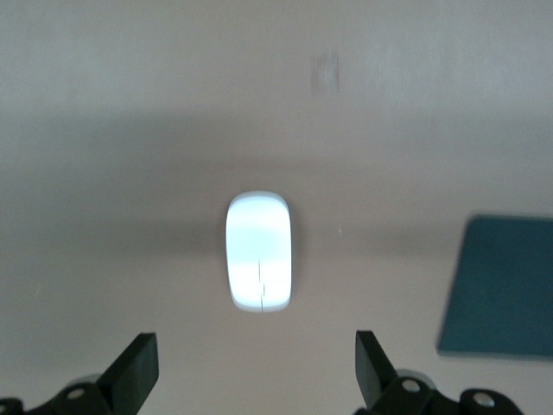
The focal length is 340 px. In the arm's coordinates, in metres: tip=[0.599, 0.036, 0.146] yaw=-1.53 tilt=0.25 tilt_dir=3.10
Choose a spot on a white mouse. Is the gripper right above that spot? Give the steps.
White mouse: at (257, 216)
Spot straight below the gripper: (270, 225)
Gap right in the picture ~ -0.012 m
Gap up in the picture ~ 0.008 m
Picture right, in the arm's axes = (cos(yaw), sin(yaw)) = (cos(-1.53), sin(-1.53)) = (0.041, -0.999)
Picture up, in the arm's axes = (-sin(yaw), cos(yaw)) = (0.999, 0.041)
Move = gap right * picture right + gap up * picture up = -0.012 * (0.041, -0.999) + 0.008 * (0.999, 0.041) = (0.008, 0.012) m
Target = tip + move = (0.599, 0.036) + (0.008, 0.012) = (0.607, 0.048) m
Length of the move = sqrt(0.008**2 + 0.012**2) = 0.014 m
Lined up (within 0.02 m)? 0.014 < 0.02, so yes
